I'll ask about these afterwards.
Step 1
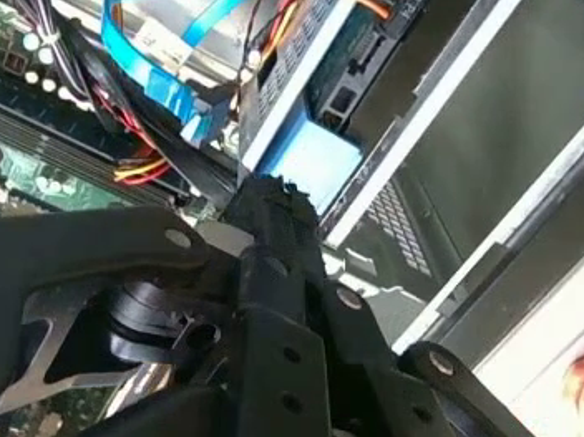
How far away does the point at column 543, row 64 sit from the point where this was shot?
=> 0.277 metres
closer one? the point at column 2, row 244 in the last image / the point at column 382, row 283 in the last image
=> The point at column 2, row 244 in the last image
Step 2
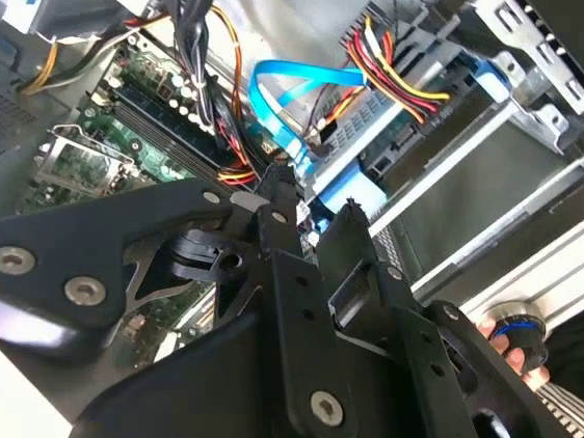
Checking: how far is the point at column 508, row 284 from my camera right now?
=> 0.451 metres
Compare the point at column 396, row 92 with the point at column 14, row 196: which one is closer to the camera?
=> The point at column 396, row 92
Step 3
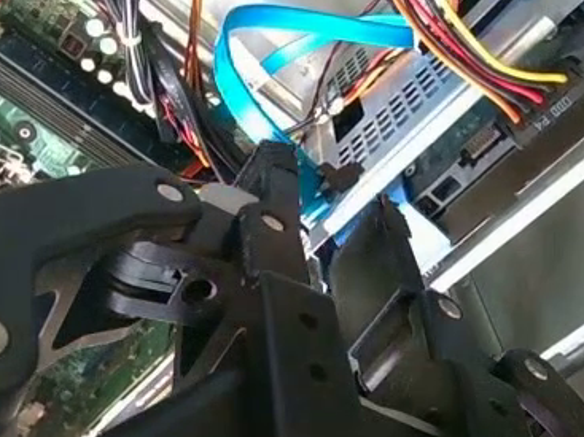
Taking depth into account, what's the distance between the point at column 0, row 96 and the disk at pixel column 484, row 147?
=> 0.237 metres
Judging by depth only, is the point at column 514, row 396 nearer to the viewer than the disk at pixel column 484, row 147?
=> Yes
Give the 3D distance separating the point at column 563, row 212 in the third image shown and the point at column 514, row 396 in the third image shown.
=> 0.195 metres
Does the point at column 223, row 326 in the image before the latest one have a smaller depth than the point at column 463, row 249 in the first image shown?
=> Yes
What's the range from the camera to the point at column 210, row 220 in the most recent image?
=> 0.113 metres
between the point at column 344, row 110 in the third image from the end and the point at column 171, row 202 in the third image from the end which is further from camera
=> The point at column 171, row 202 in the third image from the end
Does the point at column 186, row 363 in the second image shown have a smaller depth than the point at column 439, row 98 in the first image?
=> Yes
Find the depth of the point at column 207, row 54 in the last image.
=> 0.284 metres
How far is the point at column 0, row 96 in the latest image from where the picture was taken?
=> 0.307 metres
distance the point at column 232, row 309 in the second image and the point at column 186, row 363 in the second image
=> 0.035 metres
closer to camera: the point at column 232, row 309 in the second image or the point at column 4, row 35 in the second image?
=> The point at column 232, row 309 in the second image
